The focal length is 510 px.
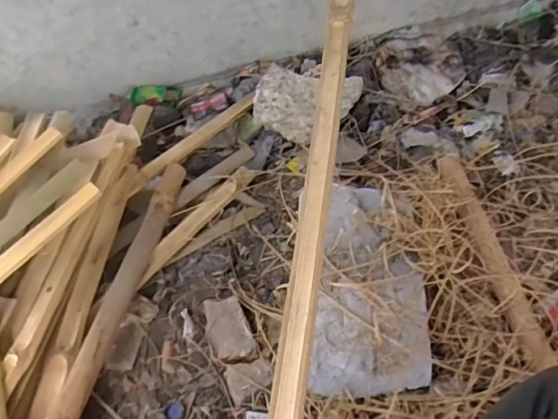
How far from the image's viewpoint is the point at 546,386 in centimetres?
53.1

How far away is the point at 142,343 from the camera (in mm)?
836

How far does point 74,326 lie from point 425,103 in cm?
84.3

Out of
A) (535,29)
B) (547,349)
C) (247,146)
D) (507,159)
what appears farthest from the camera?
(535,29)

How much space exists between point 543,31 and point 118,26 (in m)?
0.999

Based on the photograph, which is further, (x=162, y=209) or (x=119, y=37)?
(x=119, y=37)

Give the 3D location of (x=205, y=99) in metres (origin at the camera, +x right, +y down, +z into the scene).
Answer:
(-0.172, -0.258, 1.191)

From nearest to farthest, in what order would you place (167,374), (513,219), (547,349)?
1. (547,349)
2. (167,374)
3. (513,219)

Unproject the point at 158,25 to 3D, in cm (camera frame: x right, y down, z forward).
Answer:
(-25.8, -39.3, 108.2)

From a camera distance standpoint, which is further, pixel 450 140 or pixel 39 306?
pixel 450 140

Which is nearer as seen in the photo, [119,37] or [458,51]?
[119,37]

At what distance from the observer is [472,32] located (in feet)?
4.246

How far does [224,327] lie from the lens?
0.828 metres

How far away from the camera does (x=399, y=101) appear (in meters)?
1.139

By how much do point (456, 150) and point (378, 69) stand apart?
262mm

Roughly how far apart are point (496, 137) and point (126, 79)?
817mm

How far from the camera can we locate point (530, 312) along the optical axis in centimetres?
74.4

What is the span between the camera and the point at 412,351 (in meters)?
0.717

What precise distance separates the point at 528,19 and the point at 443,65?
0.932 ft

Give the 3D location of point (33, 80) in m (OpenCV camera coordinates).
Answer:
(-0.526, -0.277, 1.085)

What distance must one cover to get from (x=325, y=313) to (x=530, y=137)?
25.07 inches

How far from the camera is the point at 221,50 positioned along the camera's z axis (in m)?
1.160

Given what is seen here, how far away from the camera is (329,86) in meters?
0.512
